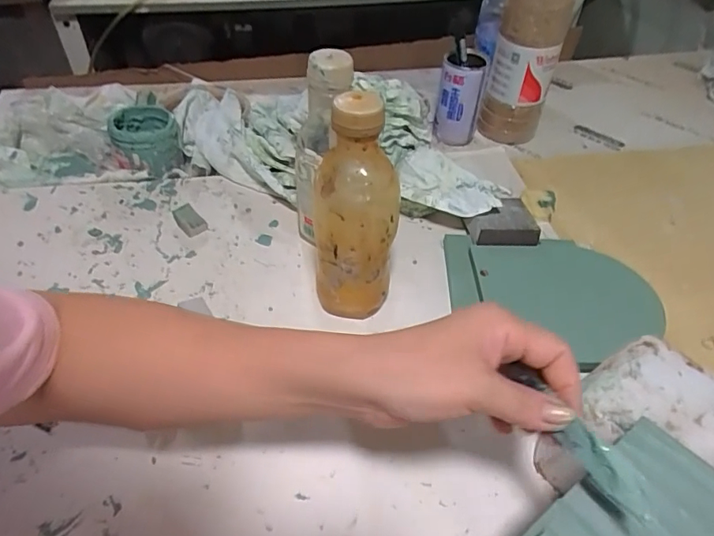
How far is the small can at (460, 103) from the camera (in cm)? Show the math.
Opposite edges: (468, 49), (452, 145)
Physical size ≈ 14.4 cm
Size in the image = √((468 − 452)² + (145 − 49)²) = 97 px
Focal length ≈ 490 px
Depth = focal length × physical size ÷ size in the image = 490 × 14.4 ÷ 97 = 72.7 cm
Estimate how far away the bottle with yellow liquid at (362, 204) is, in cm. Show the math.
Opposite edges: (356, 89), (356, 318)
Physical size ≈ 20.0 cm
Size in the image = 318 − 89 = 229 px
Depth = focal length × physical size ÷ size in the image = 490 × 20.0 ÷ 229 = 42.8 cm
